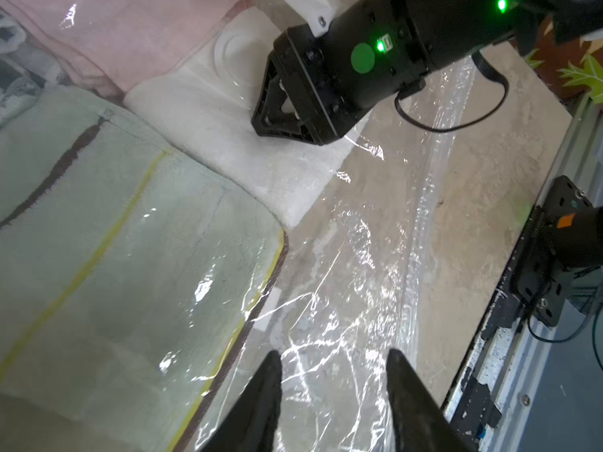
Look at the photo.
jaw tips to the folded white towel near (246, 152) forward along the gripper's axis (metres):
0.17
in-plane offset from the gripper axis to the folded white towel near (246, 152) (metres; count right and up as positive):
-0.08, 0.03
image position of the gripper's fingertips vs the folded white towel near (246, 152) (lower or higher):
lower
